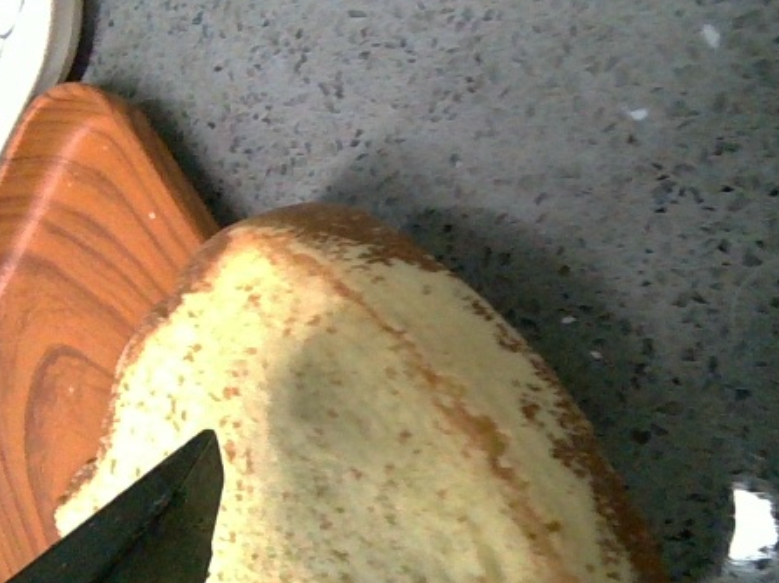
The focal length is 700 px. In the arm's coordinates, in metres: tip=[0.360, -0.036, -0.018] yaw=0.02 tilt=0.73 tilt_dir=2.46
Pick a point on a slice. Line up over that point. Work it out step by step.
Slice: pixel (428, 536)
Going straight down, the gripper lands at: (490, 446)
Gap right in the image ≈ -0.003 m
Gap up in the image ≈ -0.011 m
Image right, in the arm's axes = (cos(yaw), sin(yaw)) = (cos(0.02), sin(0.02)) = (1.000, 0.020)
Image up, in the arm's axes = (-sin(yaw), cos(yaw)) = (-0.020, 1.000)
Move = gap right · image right + gap up · image up = -0.003 · (1.000, 0.020) + (-0.011) · (-0.020, 1.000) = (-0.003, -0.011) m
New position = tip + move = (0.360, -0.036) + (-0.003, -0.011) = (0.357, -0.047) m
Length of the move = √((-0.003)² + (-0.011)²) = 0.011 m
Lined up already (within 0.02 m)? 0.011 < 0.02, so yes
